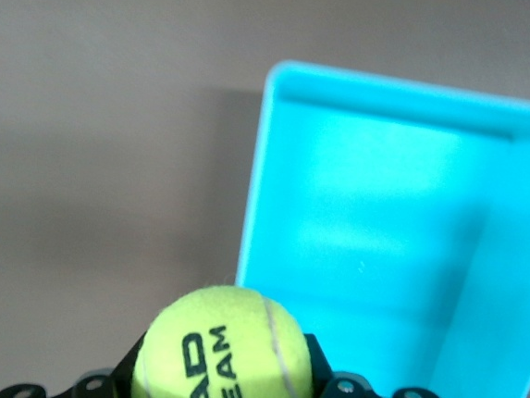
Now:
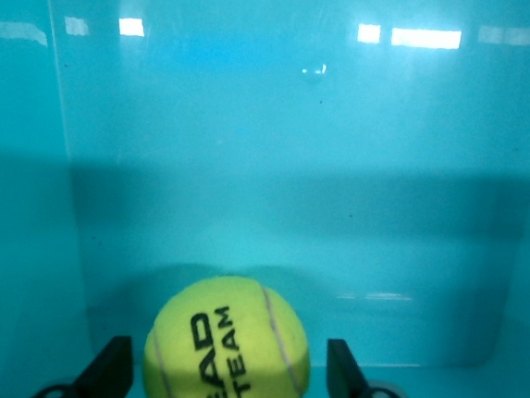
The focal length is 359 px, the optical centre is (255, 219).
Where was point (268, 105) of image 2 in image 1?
[346, 282]
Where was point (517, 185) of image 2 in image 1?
[447, 326]
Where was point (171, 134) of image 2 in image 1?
[303, 287]
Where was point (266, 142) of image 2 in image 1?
[342, 295]
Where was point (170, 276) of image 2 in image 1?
hidden
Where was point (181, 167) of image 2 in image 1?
[304, 300]
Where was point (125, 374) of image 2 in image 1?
on the gripper
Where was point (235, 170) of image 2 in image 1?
[326, 304]
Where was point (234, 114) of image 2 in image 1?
[331, 283]
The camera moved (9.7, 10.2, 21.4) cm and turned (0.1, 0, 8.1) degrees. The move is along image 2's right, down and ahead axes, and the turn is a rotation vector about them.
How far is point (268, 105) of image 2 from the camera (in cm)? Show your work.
In image 1: (346, 282)
Lens distortion: small
With the camera's turn undone = (346, 282) rotated by (-0.1, 0, -8.1) degrees = (354, 269)
Parallax in y = 269 - 105 = 164 px
Pixels from centre = 269 - 219 = 50 px
Depth = (focal length · move down - pixels from centre · move ahead) / parallax = (359 · 10.2 - 50 · 21.4) / 164 = (3661.8 - 1070) / 164 = 2591.8 / 164 = 15.8 cm
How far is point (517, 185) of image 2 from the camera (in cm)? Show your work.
In image 1: (447, 326)
Lens distortion: small
With the camera's turn undone = (447, 326) rotated by (-0.1, 0, -8.1) degrees = (460, 299)
Parallax in y = 299 - 185 = 114 px
Pixels from centre = 299 - 219 = 80 px
Depth = (focal length · move down - pixels from centre · move ahead) / parallax = (359 · 10.2 - 80 · 21.4) / 114 = (3661.8 - 1712) / 114 = 1949.8 / 114 = 17.1 cm
